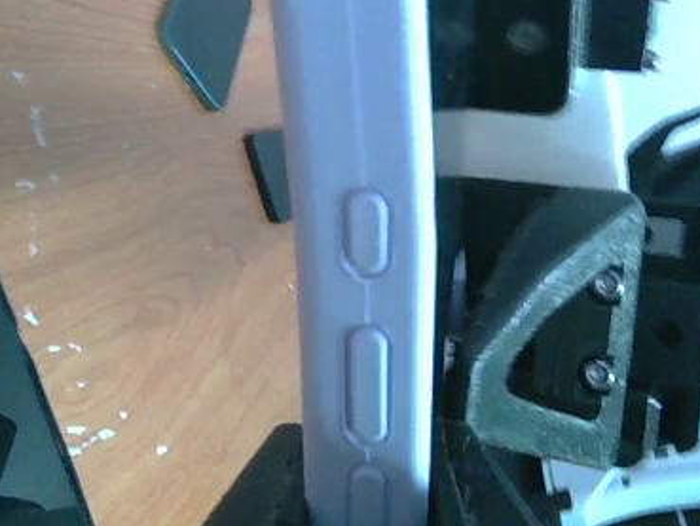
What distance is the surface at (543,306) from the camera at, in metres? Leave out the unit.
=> 0.144
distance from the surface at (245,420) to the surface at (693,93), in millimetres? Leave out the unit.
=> 515
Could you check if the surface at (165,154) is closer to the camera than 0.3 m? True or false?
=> False.
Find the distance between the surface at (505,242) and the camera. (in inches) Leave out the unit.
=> 7.4
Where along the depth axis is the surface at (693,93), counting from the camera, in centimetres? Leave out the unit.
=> 68.2
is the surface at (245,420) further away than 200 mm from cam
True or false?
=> True.
